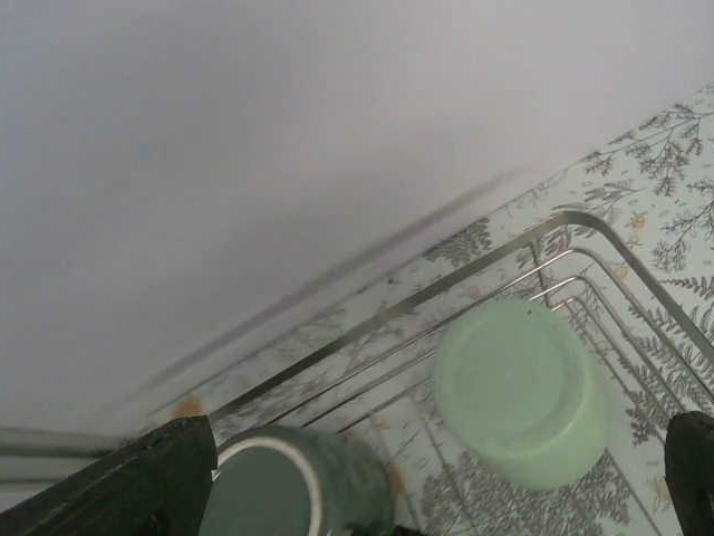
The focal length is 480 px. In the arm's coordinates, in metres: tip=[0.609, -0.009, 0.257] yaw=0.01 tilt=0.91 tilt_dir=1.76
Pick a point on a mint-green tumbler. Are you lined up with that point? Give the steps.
Mint-green tumbler: pixel (521, 401)
Going straight down, the gripper lands at: (495, 468)
Offset right in the picture ≈ 0.012 m
Offset up in the picture ≈ 0.022 m
Picture right, in the arm's axes = (cos(yaw), sin(yaw)) = (cos(0.01), sin(0.01)) = (1.000, 0.010)
Picture up, in the arm's axes = (-sin(yaw), cos(yaw)) = (-0.010, 1.000)
Move = offset right × picture right + offset up × picture up = 0.012 × (1.000, 0.010) + 0.022 × (-0.010, 1.000) = (0.012, 0.022) m
New position = tip + move = (0.609, -0.009) + (0.012, 0.022) = (0.621, 0.013) m
Distance to move = √(0.012² + 0.022²) = 0.025 m
Lined up (within 0.02 m)? 0.025 ≥ 0.02, so no
